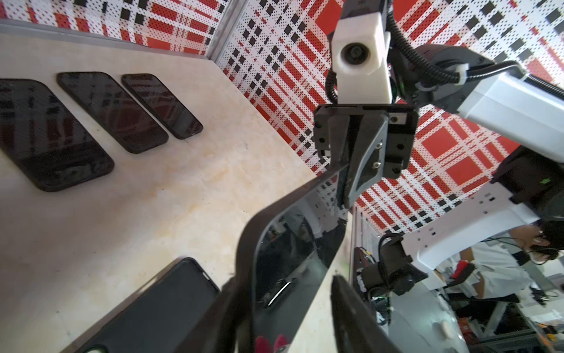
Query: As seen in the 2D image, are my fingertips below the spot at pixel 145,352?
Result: no
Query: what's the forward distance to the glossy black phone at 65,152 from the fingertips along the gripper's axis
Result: 16.8 cm
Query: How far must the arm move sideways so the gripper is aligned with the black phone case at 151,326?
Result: left 14.0 cm
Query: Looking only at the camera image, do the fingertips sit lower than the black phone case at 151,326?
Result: no
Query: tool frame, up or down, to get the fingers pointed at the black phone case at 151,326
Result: down
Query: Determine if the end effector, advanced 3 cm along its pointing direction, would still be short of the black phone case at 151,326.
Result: yes
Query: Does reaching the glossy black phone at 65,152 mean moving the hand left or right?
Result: left
